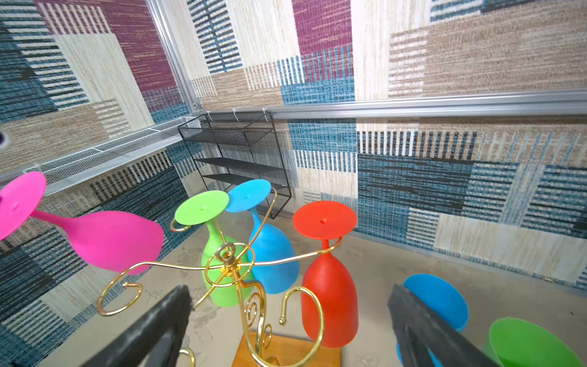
Operator: what depth is point (426, 54) at
Robot: About 15.7 inches from the camera.
Operator: camera to point (179, 273) longer than camera to point (294, 63)? Answer yes or no.
Robot: Yes
Operator: Point (474, 251) and point (86, 294): which is further from the camera?
Robot: point (86, 294)
Operator: How far back from the lens is point (77, 81)?
Robot: That's 22.3 inches.
Operator: What is the depth value of point (159, 147)?
Robot: It's 27.0 inches away.
Operator: Determine the distance from point (86, 294) to point (179, 273).
Robot: Just about 10.8 inches.
Operator: Measure point (77, 81) to point (294, 63), straight line.
Robot: Approximately 23.5 inches.
